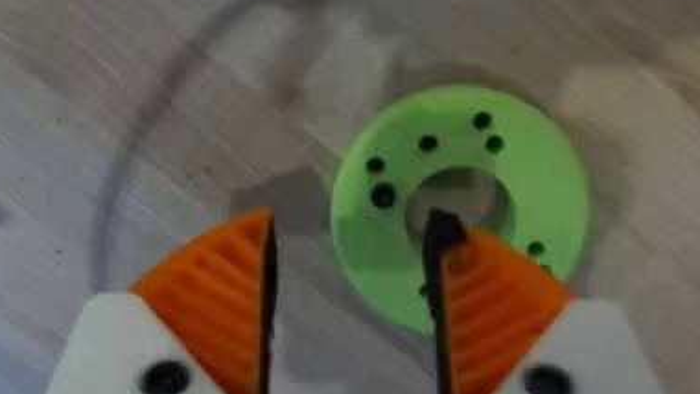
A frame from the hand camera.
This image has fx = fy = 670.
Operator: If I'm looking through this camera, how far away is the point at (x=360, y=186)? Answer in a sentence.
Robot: The point at (x=360, y=186) is at a depth of 8.9 inches.
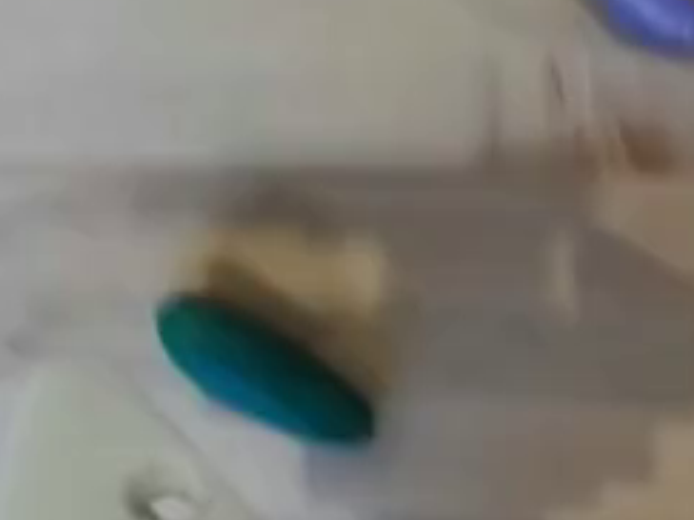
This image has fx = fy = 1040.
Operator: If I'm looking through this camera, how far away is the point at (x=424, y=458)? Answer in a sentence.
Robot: The point at (x=424, y=458) is at a depth of 15.6 inches.
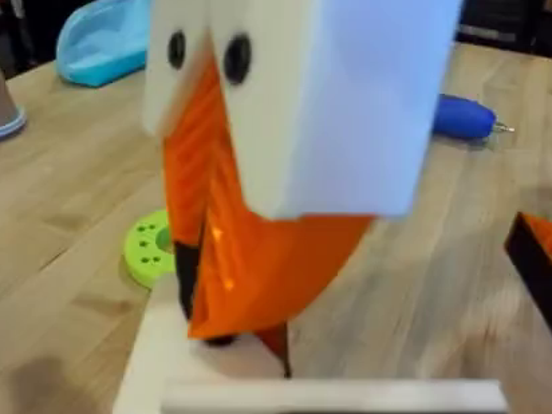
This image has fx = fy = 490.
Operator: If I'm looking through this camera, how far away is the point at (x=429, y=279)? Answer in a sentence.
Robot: The point at (x=429, y=279) is at a depth of 15.6 inches.
